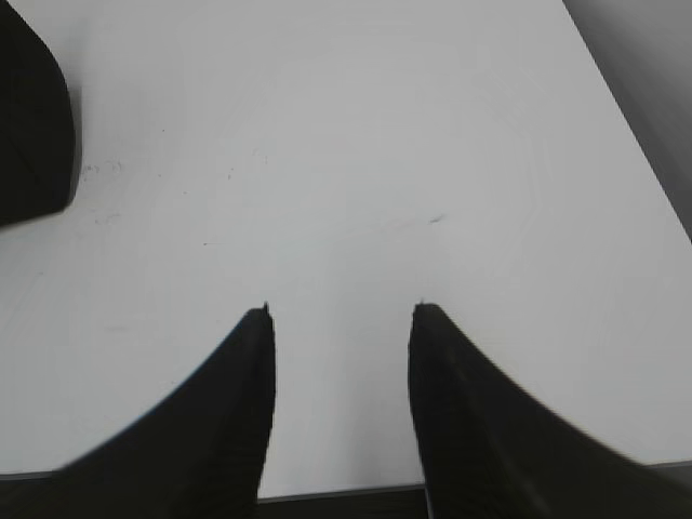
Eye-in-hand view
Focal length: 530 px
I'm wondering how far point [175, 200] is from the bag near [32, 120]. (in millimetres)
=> 113
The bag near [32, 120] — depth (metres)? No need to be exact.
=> 0.39
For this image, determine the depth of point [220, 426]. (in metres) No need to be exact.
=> 0.07
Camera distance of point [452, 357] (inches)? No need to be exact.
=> 4
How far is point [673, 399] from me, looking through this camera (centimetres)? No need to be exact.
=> 32
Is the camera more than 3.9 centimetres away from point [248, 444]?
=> yes
